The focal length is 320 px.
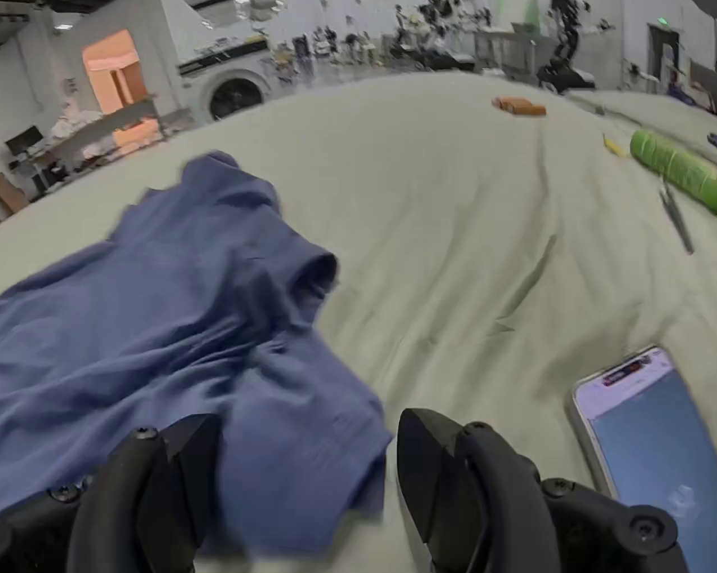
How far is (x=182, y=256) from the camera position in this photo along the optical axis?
9.23 inches

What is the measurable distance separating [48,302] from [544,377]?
420mm

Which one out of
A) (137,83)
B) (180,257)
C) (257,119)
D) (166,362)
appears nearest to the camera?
(166,362)

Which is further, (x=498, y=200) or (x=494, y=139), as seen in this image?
(x=494, y=139)

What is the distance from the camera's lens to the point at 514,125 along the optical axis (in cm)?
40.9

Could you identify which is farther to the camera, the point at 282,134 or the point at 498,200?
the point at 282,134

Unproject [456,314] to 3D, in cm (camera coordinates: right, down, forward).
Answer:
(5.6, 1.6, 17.8)

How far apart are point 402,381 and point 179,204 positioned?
0.277 metres

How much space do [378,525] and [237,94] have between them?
86.06 inches

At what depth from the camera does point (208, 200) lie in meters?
0.279

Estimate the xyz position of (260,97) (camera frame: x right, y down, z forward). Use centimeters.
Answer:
(-59.3, -120.6, 173.8)

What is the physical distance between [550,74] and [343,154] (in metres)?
4.064

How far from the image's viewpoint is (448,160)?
33.1 centimetres

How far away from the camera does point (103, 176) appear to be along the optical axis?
1.986 feet

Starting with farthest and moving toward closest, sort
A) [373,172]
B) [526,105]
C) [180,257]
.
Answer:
[526,105], [373,172], [180,257]

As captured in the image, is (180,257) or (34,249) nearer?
(180,257)

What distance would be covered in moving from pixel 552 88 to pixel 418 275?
4.241 meters

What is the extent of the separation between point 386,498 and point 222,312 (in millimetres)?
131

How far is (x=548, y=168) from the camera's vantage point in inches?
11.71

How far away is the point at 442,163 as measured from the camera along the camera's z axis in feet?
1.072

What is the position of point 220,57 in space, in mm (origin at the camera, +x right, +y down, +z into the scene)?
(-777, -1371, 1455)

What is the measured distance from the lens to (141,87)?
462.2 centimetres

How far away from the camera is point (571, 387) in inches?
5.25
